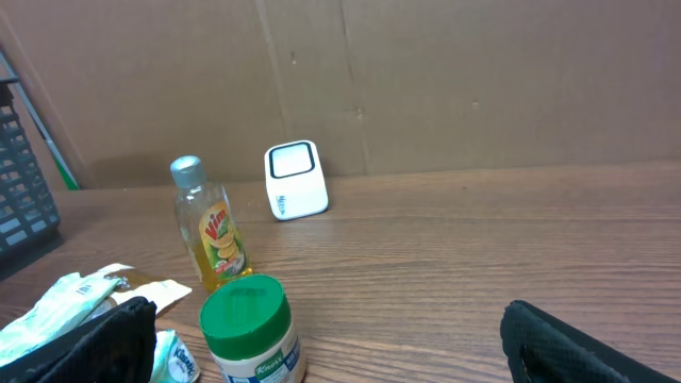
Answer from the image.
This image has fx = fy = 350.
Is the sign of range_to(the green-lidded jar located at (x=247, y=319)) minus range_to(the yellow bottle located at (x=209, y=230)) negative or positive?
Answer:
Negative.
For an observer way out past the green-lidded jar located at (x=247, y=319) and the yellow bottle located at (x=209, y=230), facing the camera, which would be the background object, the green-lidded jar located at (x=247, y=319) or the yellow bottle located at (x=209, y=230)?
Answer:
The green-lidded jar.
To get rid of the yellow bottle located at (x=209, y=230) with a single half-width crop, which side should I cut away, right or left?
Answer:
Left.
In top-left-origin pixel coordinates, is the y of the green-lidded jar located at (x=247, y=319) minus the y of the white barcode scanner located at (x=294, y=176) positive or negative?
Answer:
Positive.
